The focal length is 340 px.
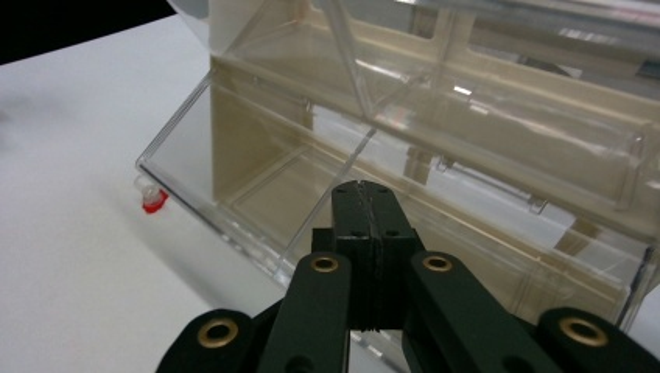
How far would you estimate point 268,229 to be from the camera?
0.281m

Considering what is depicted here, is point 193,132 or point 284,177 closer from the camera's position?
point 193,132

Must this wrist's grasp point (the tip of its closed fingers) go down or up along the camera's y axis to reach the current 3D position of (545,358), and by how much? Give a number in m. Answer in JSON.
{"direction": "down", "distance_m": 0.018}

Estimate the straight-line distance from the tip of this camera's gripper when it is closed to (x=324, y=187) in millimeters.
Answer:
206

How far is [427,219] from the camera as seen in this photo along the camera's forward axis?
11.42 inches

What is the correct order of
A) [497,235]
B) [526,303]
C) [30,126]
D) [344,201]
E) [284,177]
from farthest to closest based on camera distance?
[30,126] → [284,177] → [497,235] → [526,303] → [344,201]

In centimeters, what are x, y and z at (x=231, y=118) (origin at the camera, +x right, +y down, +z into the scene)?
(-7.8, -5.3, 26.8)

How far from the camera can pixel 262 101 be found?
0.266m

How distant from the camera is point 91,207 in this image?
298mm

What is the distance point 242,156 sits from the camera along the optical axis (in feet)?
0.979

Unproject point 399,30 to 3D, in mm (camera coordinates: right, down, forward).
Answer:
(48, -107, 231)

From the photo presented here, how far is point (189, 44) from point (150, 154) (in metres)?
0.416

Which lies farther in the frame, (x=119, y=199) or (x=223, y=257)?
(x=119, y=199)

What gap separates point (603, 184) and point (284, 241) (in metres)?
0.206

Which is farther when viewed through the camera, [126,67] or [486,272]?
[126,67]

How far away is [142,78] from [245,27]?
12.33 inches

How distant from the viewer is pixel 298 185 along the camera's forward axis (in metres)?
0.319

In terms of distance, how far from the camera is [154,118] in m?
0.401

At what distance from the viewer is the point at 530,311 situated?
9.08 inches

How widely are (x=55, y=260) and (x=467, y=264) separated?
1.042 feet

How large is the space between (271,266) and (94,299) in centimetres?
15.2

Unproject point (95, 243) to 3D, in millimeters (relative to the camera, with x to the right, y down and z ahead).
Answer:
(-189, 46, 272)

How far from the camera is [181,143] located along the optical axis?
242mm

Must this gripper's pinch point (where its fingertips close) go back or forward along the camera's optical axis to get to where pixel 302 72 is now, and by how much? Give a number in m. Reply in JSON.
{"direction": "forward", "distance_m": 0.107}

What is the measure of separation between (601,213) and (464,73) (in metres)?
0.112

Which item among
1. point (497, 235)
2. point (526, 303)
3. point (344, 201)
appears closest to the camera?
point (344, 201)

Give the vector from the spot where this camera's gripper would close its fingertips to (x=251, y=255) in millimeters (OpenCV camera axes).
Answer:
(-51, 31, 69)
